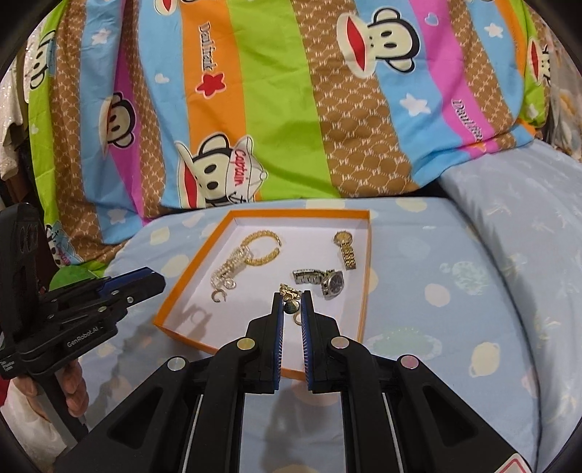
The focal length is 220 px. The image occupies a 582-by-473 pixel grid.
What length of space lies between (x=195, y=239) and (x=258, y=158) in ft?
0.656

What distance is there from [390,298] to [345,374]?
0.536ft

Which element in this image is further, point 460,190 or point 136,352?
point 460,190

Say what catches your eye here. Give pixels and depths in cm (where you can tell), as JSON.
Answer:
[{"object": "orange box lid", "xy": [182, 287], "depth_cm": 24.4}, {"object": "silver watch", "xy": [320, 278], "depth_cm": 23.8}, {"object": "small gold charm", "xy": [290, 306], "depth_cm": 12.7}, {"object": "gold watch", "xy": [345, 250], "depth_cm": 25.5}, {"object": "gold bracelet", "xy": [263, 240]}]

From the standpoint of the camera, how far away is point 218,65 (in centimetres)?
36.7

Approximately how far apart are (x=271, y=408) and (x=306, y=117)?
440 mm

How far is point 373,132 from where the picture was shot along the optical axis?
14.40 inches

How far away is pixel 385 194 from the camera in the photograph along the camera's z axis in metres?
0.344

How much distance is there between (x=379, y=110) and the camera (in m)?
0.351

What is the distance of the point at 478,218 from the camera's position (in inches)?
8.60

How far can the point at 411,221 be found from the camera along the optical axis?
280 mm

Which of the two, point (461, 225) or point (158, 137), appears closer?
point (461, 225)

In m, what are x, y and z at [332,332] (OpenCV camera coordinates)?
(0.016, 0.035, 0.086)

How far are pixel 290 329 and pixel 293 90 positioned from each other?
419 mm

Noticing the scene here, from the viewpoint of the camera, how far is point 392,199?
33.0 cm

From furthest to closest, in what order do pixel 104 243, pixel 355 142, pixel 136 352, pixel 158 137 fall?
pixel 104 243 > pixel 158 137 > pixel 355 142 > pixel 136 352

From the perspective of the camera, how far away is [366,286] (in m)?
0.211

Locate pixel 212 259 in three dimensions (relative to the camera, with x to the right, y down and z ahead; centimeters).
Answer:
(-11.0, 2.1, 29.6)
